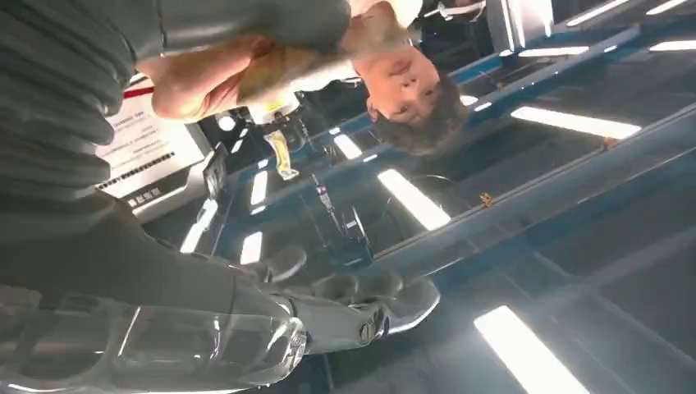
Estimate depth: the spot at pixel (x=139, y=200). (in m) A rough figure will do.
roughly 6.8 m

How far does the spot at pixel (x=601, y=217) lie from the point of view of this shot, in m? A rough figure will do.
roughly 2.4 m

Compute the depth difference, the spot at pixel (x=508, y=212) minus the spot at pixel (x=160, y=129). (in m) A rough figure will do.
roughly -4.0 m

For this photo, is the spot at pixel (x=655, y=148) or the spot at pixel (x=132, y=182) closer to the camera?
the spot at pixel (x=655, y=148)

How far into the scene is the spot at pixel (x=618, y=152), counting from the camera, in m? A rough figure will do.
roughly 2.5 m

